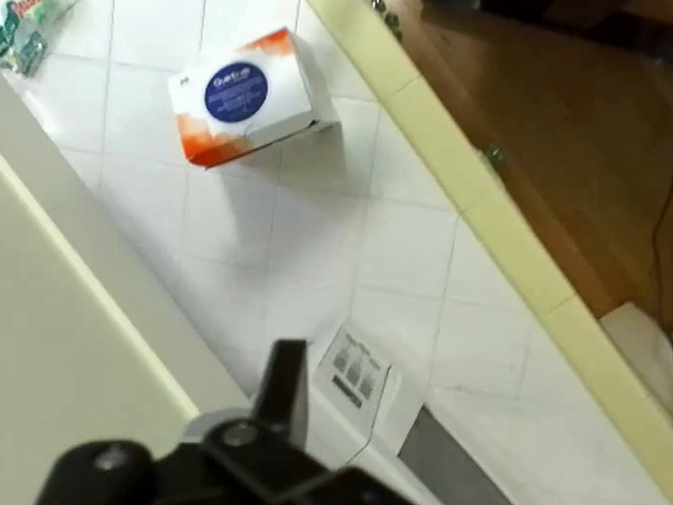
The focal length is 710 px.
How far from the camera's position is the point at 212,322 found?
89.6 centimetres

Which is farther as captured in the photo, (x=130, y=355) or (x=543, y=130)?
(x=543, y=130)

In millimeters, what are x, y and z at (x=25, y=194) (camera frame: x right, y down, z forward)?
(-200, -37, 471)

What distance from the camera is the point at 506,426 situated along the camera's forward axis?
85.6 cm

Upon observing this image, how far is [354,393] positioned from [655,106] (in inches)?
48.08

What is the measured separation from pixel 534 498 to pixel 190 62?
67.0 cm

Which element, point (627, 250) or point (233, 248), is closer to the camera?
point (233, 248)

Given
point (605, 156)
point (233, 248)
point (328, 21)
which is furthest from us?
point (605, 156)

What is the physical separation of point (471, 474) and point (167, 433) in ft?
1.508

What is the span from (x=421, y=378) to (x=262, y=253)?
248mm

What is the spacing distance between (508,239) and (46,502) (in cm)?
75.6

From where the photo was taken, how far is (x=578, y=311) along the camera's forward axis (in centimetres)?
81.5

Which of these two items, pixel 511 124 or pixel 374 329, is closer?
pixel 374 329

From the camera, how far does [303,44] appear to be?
0.806 metres

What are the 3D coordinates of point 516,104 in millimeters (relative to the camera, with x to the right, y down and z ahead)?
(409, -333, 1621)

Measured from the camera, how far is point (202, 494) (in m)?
0.110

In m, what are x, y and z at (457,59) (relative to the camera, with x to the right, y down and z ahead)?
(0.274, -0.433, 1.625)

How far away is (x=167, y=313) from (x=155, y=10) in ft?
1.553

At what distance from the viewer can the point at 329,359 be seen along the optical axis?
2.273 ft

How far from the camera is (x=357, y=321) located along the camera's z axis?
86.4cm

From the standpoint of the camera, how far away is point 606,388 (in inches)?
32.50

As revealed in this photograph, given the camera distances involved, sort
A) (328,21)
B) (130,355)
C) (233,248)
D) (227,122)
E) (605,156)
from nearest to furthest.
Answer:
(130,355) → (227,122) → (328,21) → (233,248) → (605,156)

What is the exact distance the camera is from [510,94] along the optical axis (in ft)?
5.311
